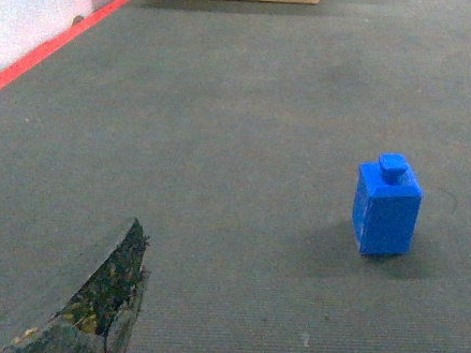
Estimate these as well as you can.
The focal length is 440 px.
What's the actual width across the blue container at (388, 195)? Round it. Don't use digits. Six centimetres.
